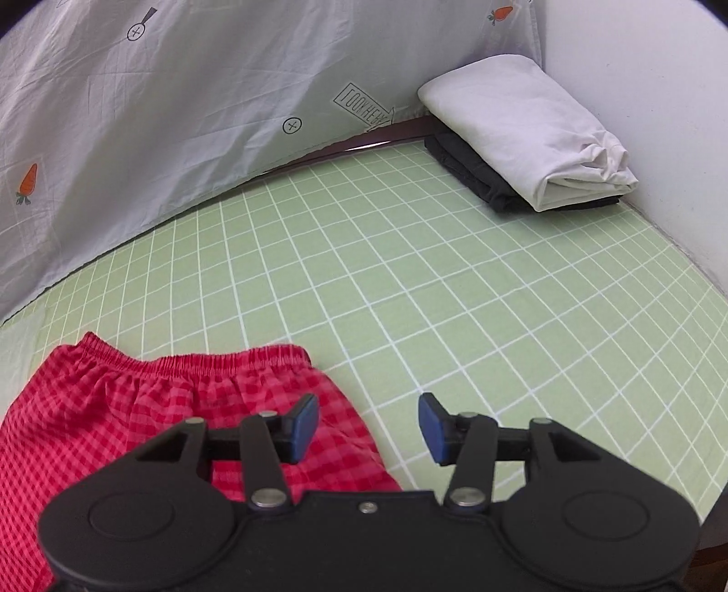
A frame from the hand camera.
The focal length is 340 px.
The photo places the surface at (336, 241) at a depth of 37.6 cm.
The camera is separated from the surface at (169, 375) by 24.4 cm.
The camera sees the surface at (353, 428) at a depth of 22.0 cm.
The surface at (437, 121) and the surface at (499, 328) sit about 40.4 cm from each other.
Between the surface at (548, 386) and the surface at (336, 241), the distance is 26.5 cm.
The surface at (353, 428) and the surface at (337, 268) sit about 17.7 cm from each other.
